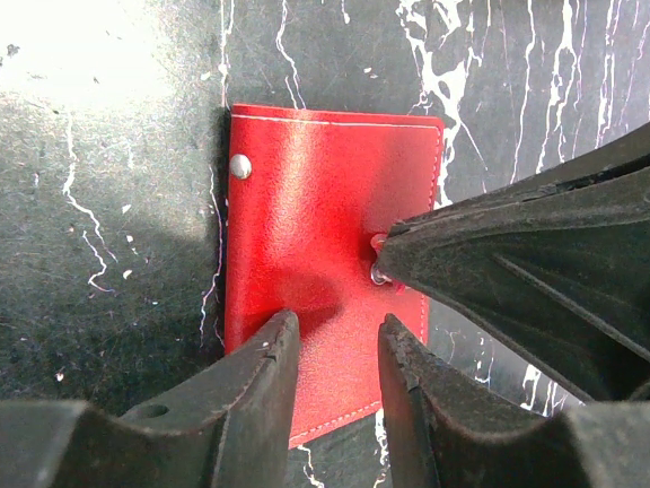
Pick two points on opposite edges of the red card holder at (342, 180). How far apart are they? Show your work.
True size ~ 11.1 cm
Opposite edges: (316, 437), (337, 112)
Size in pixels = sqrt((337 - 316)**2 + (437 - 112)**2) = 326 px
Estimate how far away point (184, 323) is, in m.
0.14
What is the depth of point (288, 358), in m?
0.13
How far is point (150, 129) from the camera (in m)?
0.12
